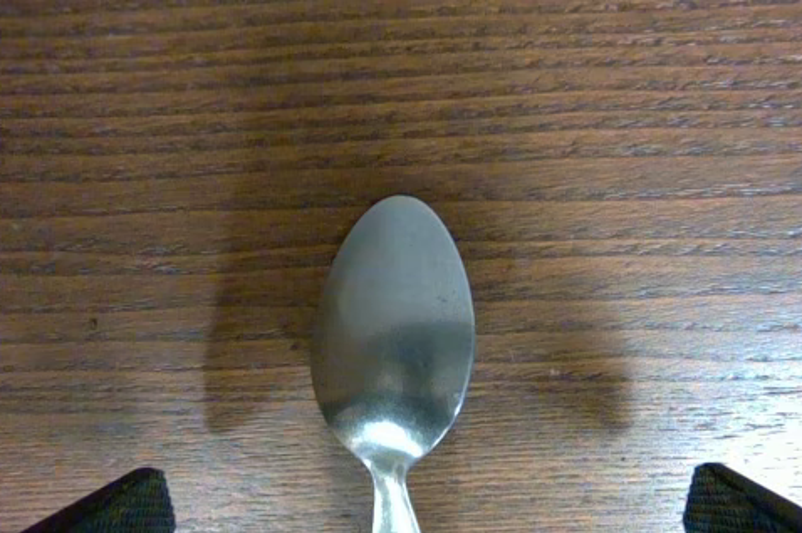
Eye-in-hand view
**Question:** How does the arm need to move the fingertips, in the gripper frame, to reach the spoon at (395,324)?
1: left by 1 cm, up by 3 cm, forward by 1 cm
2: left by 1 cm, down by 3 cm, forward by 1 cm
**Answer:** 1

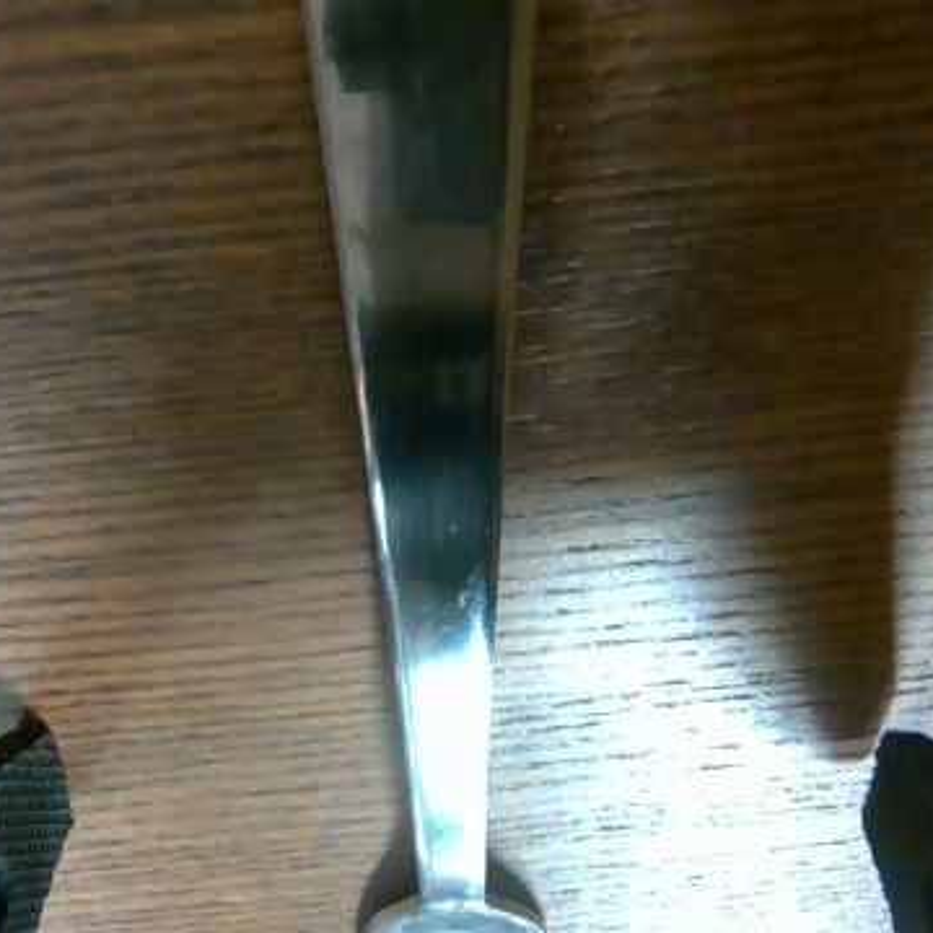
**Question:** How does the arm need to move the fingertips, in the gripper frame, to reach the shiny metal spoon at (421,60)?
1: left by 0 cm, down by 7 cm, back by 0 cm
2: left by 0 cm, up by 7 cm, back by 0 cm
**Answer:** 2

